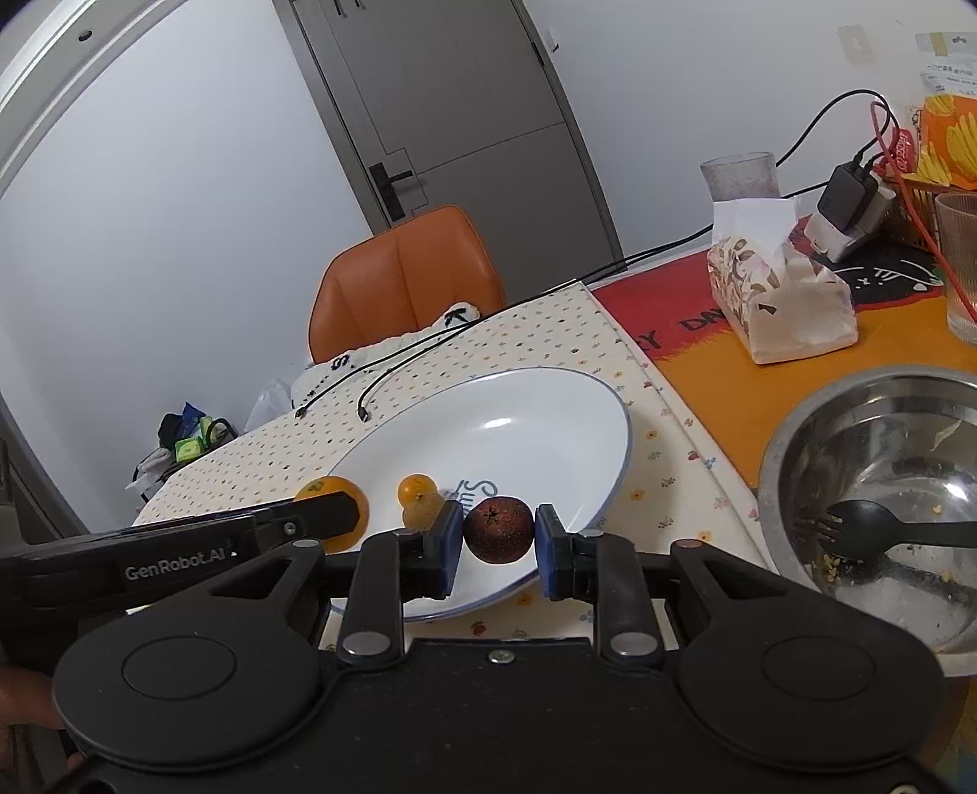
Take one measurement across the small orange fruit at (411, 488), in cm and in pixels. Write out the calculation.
Physical size ≈ 2.5 cm
Edge pixels: (397, 496), (432, 479)
Size in pixels = sqrt((432 - 397)^2 + (496 - 479)^2) = 39 px
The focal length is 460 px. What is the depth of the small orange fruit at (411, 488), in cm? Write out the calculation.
Depth = focal length * physical size / size in pixels = 460 * 2.5 / 39 = 29.5 cm
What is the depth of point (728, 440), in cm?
24.0
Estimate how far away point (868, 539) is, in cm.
13.7
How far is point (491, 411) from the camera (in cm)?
32.6
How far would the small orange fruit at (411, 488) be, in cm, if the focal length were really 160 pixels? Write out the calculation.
Depth = focal length * physical size / size in pixels = 160 * 2.5 / 39 = 10.3 cm
